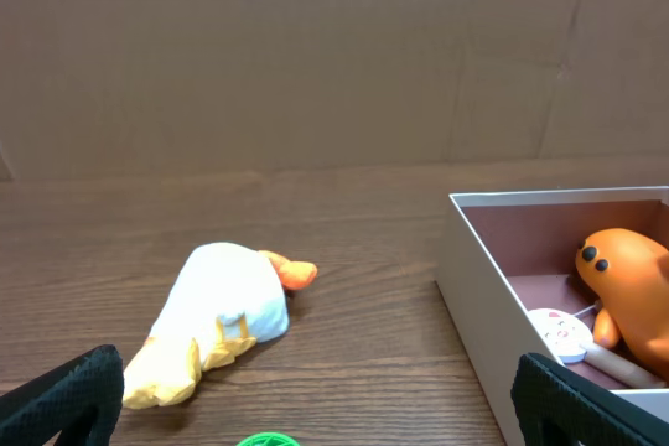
From the fingertips, how far forward (along the gripper axis) is the orange dinosaur toy in cm? Roughly is fine.
About 15 cm.
Work out how far left or right the orange dinosaur toy is from the claw. [cm] Roughly is fine.
Right 23 cm.
